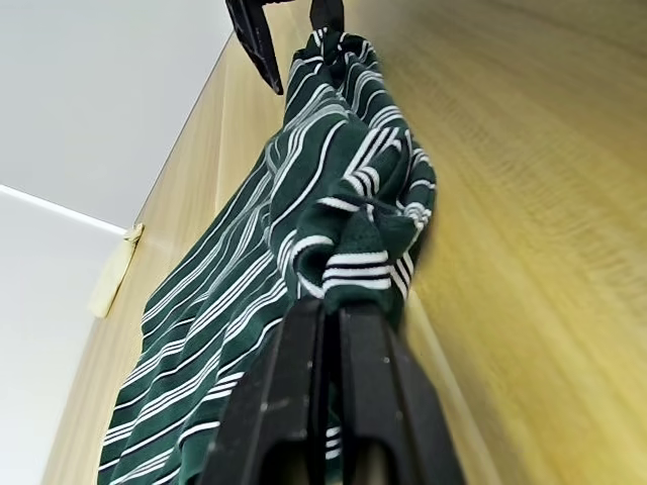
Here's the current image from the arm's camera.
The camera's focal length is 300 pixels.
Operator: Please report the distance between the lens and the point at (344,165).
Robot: approximately 125 mm
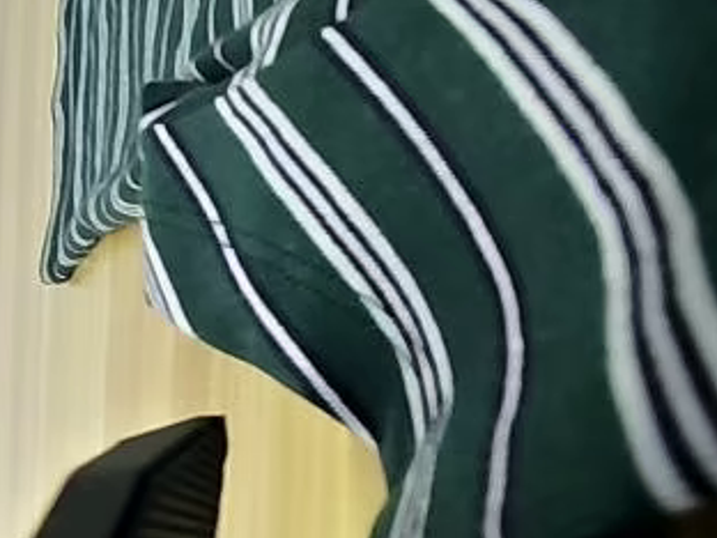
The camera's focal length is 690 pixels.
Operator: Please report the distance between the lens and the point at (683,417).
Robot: approximately 73 mm
